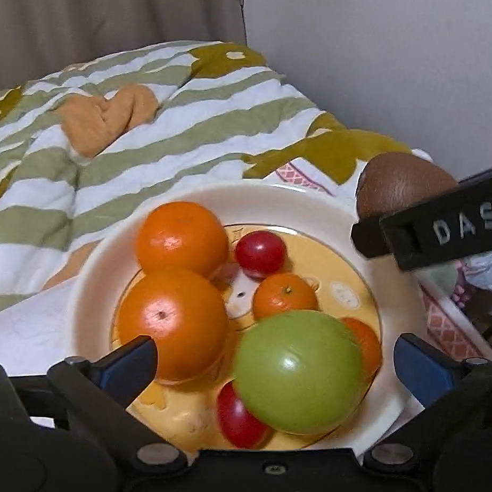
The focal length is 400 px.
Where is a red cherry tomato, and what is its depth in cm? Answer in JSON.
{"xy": [260, 252], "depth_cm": 23.8}
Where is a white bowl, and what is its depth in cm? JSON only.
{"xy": [319, 216], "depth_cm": 26.8}
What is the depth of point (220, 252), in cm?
23.2
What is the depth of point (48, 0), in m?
0.87
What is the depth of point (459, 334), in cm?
22.1
